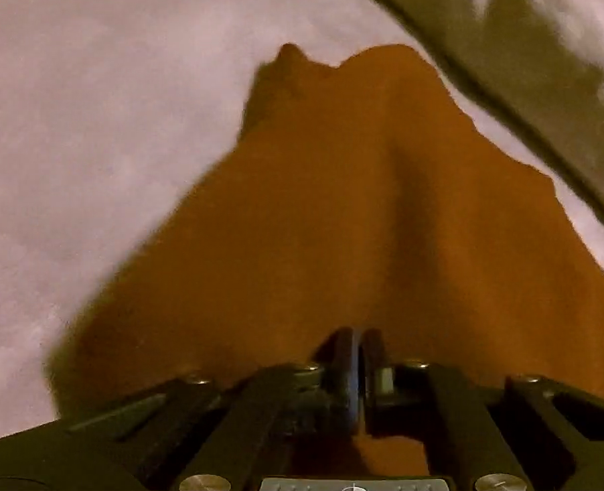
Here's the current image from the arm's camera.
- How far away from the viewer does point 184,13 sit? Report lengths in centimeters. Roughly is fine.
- About 21 cm.
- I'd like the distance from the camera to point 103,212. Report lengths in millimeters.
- About 142 mm.
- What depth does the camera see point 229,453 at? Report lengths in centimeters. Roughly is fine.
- About 7 cm.
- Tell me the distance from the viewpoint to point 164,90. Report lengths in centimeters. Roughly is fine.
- About 18 cm.
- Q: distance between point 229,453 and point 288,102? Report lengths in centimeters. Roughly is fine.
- About 15 cm.
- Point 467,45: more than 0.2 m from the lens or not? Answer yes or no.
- Yes.
